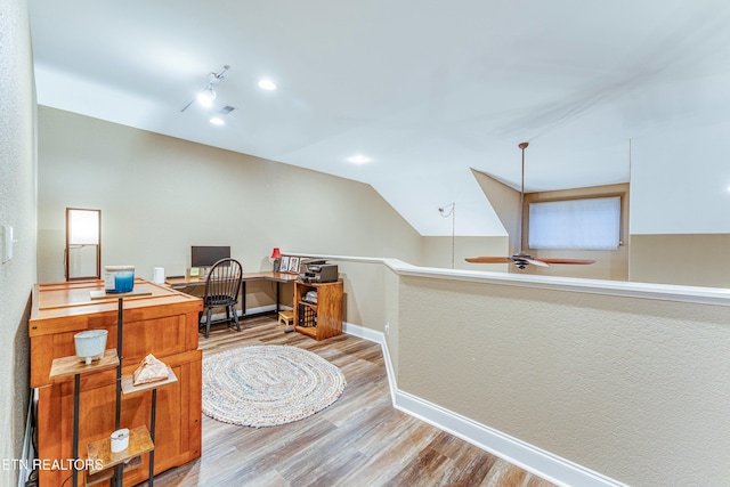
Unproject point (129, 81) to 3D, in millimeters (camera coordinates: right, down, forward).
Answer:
(-2005, -1379, 2564)

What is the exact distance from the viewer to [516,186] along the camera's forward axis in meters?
5.73

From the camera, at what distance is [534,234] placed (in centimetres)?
604

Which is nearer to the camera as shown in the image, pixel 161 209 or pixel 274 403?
pixel 274 403

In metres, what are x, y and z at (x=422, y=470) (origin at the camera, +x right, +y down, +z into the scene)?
(0.32, 1.24, 1.65)

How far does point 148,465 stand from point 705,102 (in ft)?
15.6

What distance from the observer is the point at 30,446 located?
4.97 ft

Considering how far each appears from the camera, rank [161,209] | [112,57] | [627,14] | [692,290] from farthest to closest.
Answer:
[161,209], [112,57], [627,14], [692,290]

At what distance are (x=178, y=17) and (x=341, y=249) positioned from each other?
466 centimetres

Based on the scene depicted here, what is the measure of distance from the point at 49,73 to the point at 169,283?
6.99 feet

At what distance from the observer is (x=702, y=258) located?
347 cm

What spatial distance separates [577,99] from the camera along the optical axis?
266 cm

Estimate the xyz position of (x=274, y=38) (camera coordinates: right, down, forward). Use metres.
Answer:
(-0.59, -1.34, 1.96)

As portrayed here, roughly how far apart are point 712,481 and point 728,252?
3502 millimetres

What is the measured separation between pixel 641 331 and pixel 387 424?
154 cm

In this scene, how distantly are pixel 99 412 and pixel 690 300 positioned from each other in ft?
8.52

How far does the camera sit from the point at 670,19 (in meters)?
1.67

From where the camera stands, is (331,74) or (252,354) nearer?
(331,74)

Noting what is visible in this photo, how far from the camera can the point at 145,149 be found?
374 centimetres

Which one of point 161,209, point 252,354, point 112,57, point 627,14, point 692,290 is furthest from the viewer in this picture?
point 161,209

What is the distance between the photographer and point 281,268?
480 centimetres

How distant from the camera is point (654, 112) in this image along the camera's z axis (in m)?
2.83

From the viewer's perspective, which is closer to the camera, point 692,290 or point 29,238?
point 692,290
